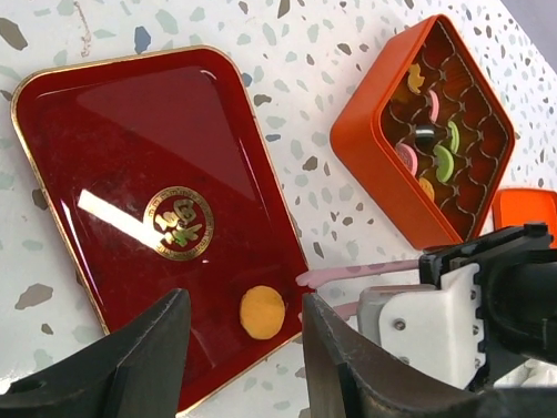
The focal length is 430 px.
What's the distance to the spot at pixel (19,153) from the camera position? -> approx. 0.266 meters
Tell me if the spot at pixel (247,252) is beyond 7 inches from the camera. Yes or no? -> yes
